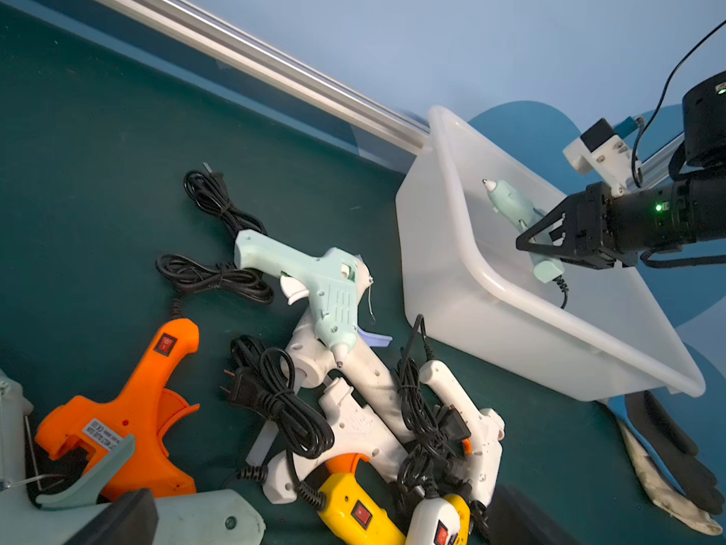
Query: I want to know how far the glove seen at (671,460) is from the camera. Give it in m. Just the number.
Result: 0.497
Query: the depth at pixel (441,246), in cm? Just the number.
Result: 34.5
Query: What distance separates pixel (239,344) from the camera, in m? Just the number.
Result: 0.242
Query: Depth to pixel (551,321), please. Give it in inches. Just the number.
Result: 12.6
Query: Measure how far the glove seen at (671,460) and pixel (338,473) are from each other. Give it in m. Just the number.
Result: 0.520
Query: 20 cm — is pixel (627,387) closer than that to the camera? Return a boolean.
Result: False
